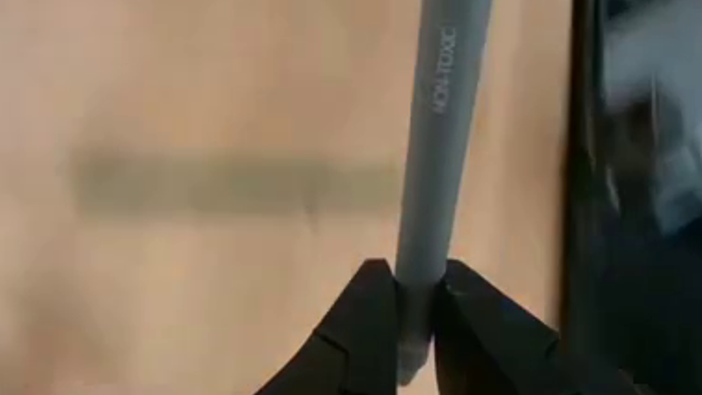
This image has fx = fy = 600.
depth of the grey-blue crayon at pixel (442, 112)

Somewhere near 2.9 inches.

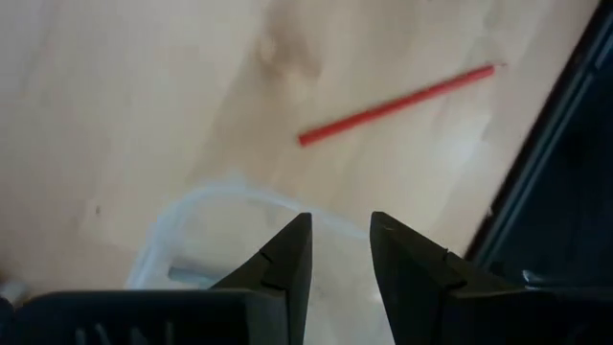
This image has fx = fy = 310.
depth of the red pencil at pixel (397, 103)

Somewhere near 8.6 inches.

